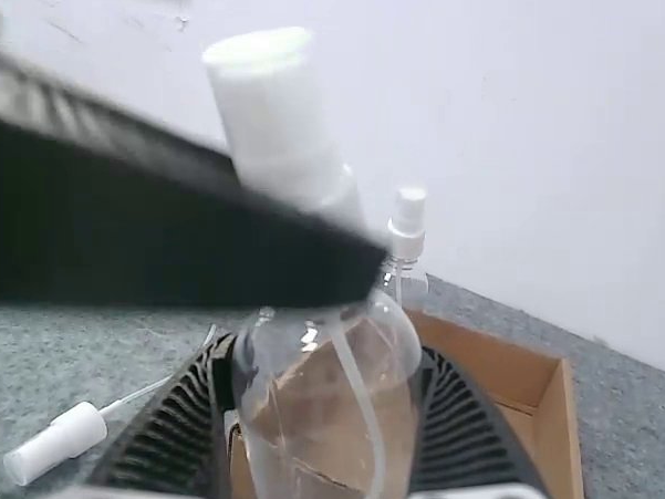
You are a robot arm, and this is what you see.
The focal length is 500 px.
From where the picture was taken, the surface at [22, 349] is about 32.8 centimeters away.
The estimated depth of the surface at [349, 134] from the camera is 52.8 centimeters.
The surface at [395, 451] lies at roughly 12.0 centimeters from the camera.
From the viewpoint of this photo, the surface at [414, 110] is 48.1 centimeters away.
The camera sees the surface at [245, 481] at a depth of 23.3 centimeters.
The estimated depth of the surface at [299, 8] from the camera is 51.4 centimeters.
